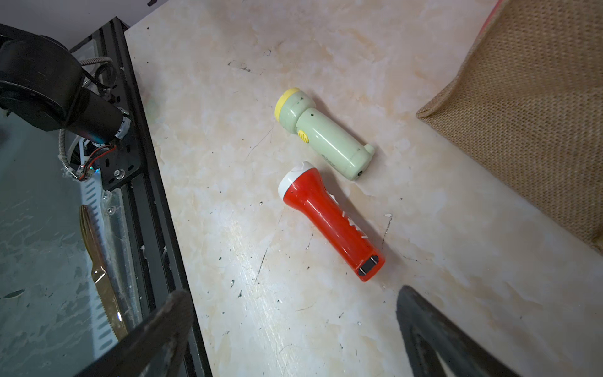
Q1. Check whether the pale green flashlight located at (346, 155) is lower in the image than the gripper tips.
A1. No.

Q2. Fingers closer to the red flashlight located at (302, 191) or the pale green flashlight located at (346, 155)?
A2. Go with the red flashlight.

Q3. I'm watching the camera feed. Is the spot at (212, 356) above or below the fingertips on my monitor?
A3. In the camera image, the spot at (212, 356) is below the fingertips.

